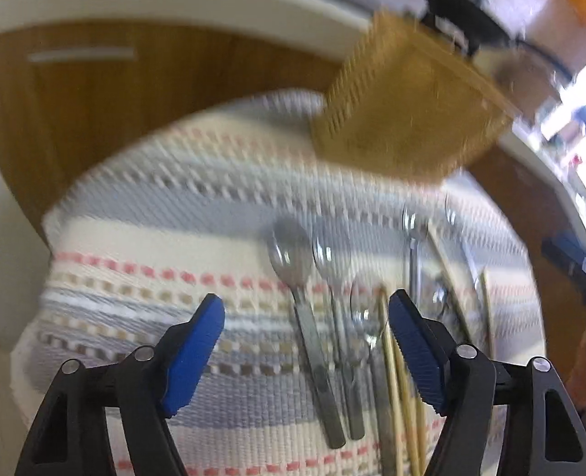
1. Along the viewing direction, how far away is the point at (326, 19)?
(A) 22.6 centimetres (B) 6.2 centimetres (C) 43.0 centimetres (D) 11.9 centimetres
(A)
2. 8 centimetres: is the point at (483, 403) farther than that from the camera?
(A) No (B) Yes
(A)
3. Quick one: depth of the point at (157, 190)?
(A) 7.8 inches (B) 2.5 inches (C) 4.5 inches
(A)
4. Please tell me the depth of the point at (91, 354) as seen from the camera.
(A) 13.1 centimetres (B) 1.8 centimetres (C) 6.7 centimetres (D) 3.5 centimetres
(A)
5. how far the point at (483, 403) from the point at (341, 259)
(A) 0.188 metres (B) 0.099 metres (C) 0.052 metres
(A)
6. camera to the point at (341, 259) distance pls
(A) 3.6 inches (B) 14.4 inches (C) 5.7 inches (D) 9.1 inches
(D)
